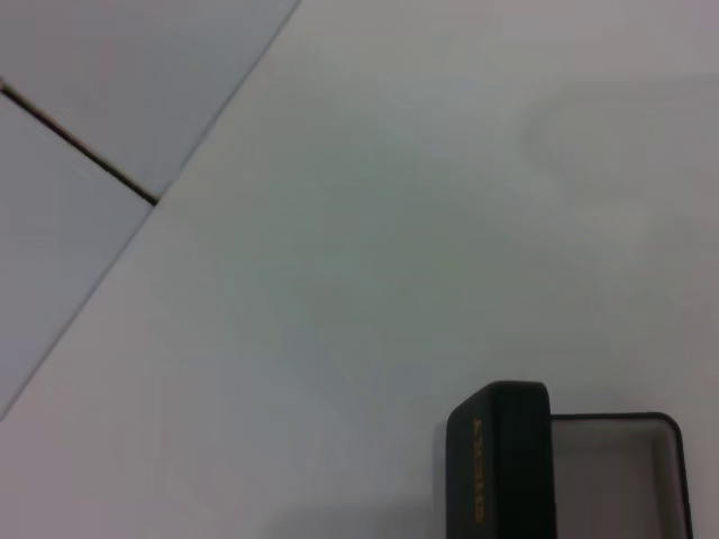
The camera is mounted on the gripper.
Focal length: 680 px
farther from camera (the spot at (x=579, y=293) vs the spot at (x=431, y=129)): the spot at (x=431, y=129)
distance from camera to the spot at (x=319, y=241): 33.6 cm
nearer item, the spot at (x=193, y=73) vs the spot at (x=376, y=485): the spot at (x=376, y=485)
